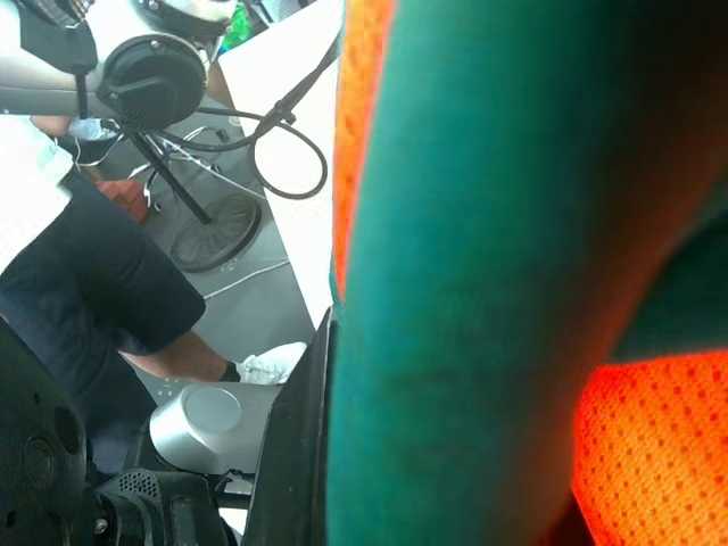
Compared with point (443, 294), is point (236, 435) closer to the camera? Nope.
Tell me the distance between point (429, 125) and the teal strap at (478, 261). Report lengths in cm. Roughly is fine. Tell me briefly. Estimated: 2 centimetres.
In the actual world, point (618, 182) is how far from point (236, 435) in cm? Roughly is fine. Tell me briefly. Just about 40 centimetres.
What distance separates the teal strap at (478, 261) from the camera in cm? Roughly is fine. Tell me briefly. 6 centimetres or so.
the depth at point (670, 214) in cm? Roughly is fine. Answer in a sentence. It's roughly 6 centimetres from the lens.
i need the depth for point (367, 476)
Report lengths in cm. Roughly is fine. Tell me briefly. Somewhere near 6 centimetres.
